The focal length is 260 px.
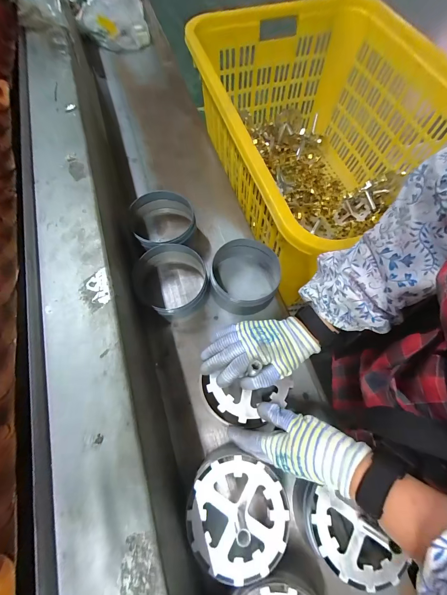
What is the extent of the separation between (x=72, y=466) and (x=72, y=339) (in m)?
0.13

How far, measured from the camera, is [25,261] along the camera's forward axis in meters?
0.33

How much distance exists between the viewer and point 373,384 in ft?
1.18

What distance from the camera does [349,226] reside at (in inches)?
31.54

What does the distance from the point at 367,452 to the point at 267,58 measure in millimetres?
1109

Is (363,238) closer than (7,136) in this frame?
Yes

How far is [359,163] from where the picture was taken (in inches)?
37.64

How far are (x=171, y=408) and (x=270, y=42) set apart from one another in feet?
3.57

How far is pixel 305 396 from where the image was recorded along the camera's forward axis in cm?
45.7

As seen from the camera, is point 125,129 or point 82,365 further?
point 125,129

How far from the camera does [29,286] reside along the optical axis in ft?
1.03

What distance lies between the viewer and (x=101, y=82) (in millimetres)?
839

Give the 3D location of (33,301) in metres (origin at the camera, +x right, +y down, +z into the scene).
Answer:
(-0.225, 0.005, 0.308)

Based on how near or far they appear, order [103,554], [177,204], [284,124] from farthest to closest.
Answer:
[284,124] → [177,204] → [103,554]

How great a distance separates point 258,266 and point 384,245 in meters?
0.26

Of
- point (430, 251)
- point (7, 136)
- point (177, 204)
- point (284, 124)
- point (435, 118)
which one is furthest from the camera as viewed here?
point (284, 124)

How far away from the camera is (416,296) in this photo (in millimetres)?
280

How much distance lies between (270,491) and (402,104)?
1.01m

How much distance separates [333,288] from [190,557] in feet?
1.18

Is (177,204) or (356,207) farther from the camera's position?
(356,207)

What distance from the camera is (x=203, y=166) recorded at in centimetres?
71.1

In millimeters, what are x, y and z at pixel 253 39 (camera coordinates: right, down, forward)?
(91, -784, 788)

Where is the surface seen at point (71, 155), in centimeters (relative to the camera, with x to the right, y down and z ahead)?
(-24.6, -23.1, 42.1)
